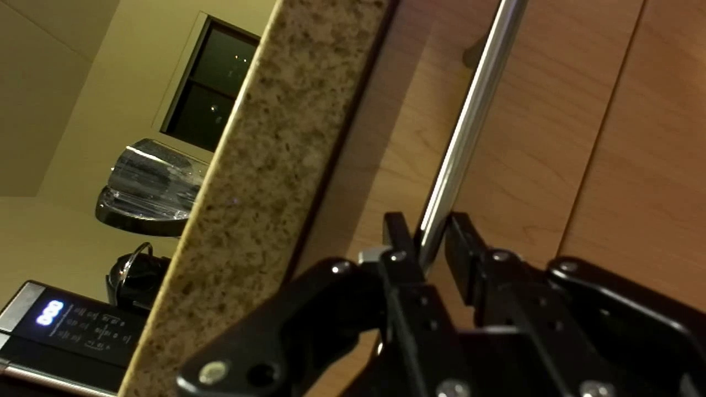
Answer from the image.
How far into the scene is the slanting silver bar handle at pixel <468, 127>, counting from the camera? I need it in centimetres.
16.7
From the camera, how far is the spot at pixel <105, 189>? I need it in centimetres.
64.4
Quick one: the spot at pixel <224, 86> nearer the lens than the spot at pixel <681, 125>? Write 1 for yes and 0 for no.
0
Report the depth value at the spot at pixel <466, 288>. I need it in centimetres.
14.4
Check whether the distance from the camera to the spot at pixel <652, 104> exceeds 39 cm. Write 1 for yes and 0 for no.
0
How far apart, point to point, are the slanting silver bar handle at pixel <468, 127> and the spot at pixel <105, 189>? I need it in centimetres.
65.3
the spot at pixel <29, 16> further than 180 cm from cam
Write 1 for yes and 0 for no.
1
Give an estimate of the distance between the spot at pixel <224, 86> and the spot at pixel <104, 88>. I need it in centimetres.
115.1
